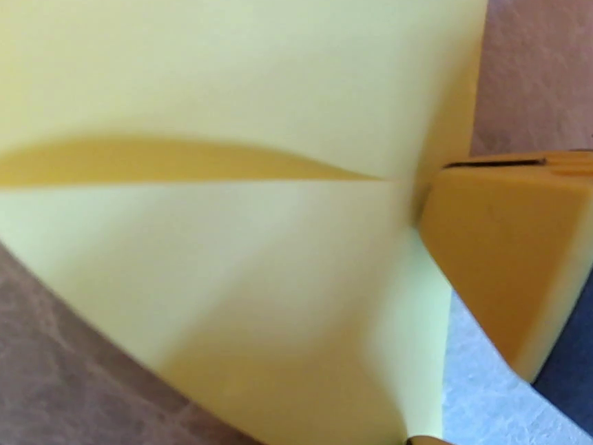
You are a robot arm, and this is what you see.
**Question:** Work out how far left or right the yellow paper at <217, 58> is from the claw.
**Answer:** Left by 1.6 centimetres

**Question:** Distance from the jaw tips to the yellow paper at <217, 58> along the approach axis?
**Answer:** 0.8 centimetres

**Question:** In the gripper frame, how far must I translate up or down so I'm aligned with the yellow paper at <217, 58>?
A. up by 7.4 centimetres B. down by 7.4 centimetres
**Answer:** A

